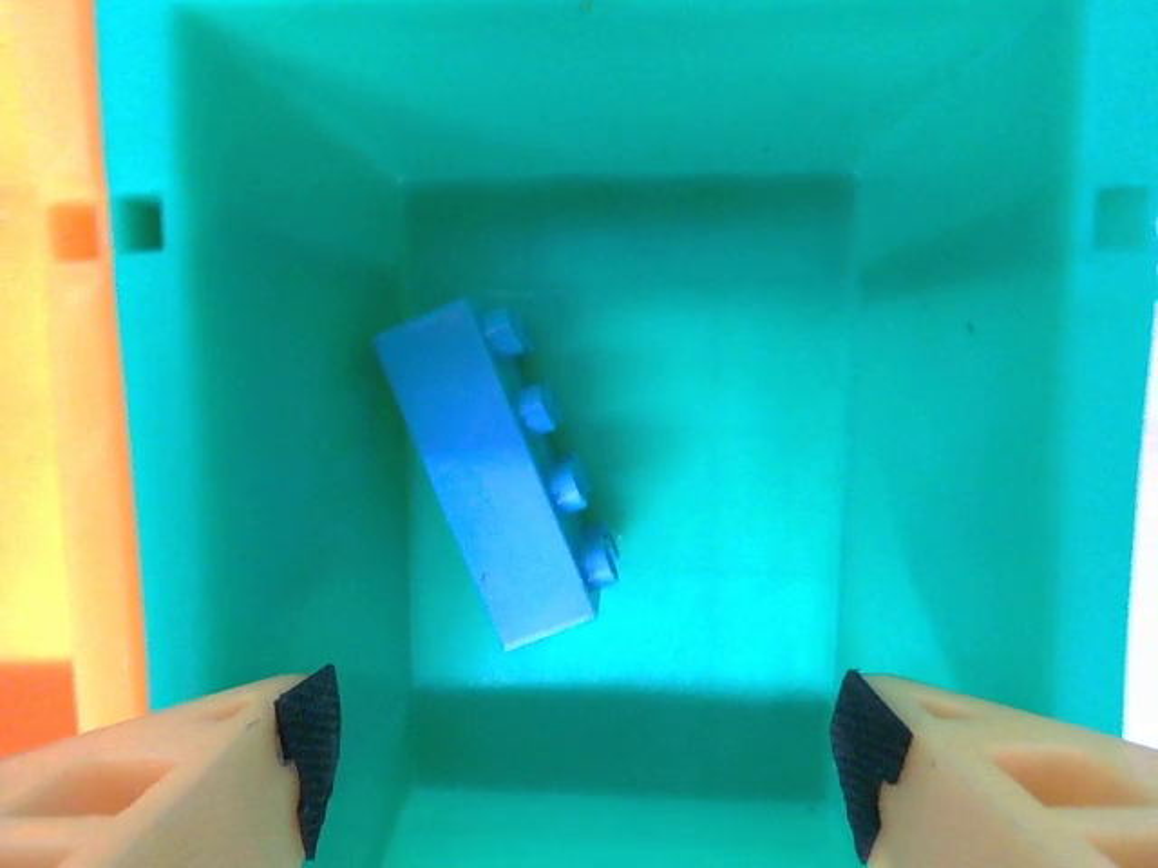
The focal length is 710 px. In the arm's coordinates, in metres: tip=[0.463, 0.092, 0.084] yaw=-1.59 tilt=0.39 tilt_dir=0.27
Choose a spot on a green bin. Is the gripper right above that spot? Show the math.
Green bin: pixel (274, 272)
Going straight down, the gripper lands at: (606, 613)
Gap right in the image ≈ -0.047 m
Gap up in the image ≈ 0.059 m
Image right, in the arm's axes = (cos(yaw), sin(yaw)) = (cos(-1.59), sin(-1.59)) = (-0.019, -1.000)
Image up, in the arm's axes = (-sin(yaw), cos(yaw)) = (1.000, -0.019)
Move = gap right × image right + gap up × image up = -0.047 × (-0.019, -1.000) + 0.059 × (1.000, -0.019) = (0.060, 0.046) m
Goal = tip + move = (0.463, 0.092) + (0.060, 0.046) = (0.523, 0.138) m
Length of the move = √(0.060² + 0.046²) = 0.076 m
Lined up (within 0.02 m)? 0.076 ≥ 0.02, so no
